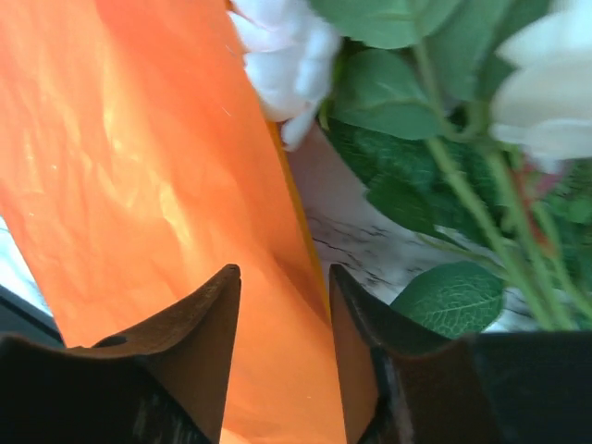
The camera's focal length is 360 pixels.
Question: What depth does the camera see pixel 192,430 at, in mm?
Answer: 78 mm

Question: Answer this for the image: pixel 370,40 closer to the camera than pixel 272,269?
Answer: yes

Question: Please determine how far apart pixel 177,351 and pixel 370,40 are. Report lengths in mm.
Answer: 73 mm

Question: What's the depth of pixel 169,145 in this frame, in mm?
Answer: 175 mm

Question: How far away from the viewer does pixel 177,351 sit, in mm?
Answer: 68 mm

